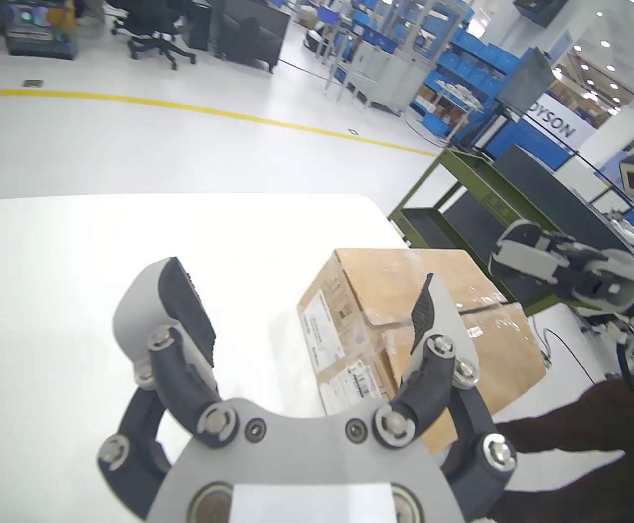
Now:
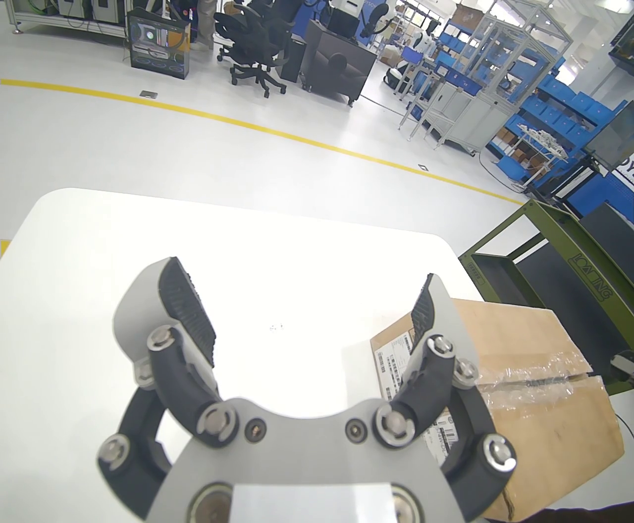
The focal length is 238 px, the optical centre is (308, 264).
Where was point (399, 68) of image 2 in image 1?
[317, 30]
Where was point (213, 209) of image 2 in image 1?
[102, 199]
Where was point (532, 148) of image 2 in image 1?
[450, 102]
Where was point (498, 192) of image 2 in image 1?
[424, 149]
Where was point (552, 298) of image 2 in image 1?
[476, 240]
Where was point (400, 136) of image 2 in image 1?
[327, 101]
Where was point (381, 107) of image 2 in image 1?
[305, 72]
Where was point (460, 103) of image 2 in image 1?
[380, 63]
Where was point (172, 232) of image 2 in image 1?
[52, 232]
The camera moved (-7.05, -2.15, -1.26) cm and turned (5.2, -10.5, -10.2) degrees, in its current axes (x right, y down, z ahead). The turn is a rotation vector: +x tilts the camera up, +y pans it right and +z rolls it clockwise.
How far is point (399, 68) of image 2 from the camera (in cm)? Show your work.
In image 1: (317, 30)
Lens distortion: too large to triangulate
Depth by eye ≈ 543.2 cm
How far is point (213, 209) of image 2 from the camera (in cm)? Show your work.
In image 1: (102, 199)
Lens distortion: too large to triangulate
Depth by eye ≈ 50.7 cm
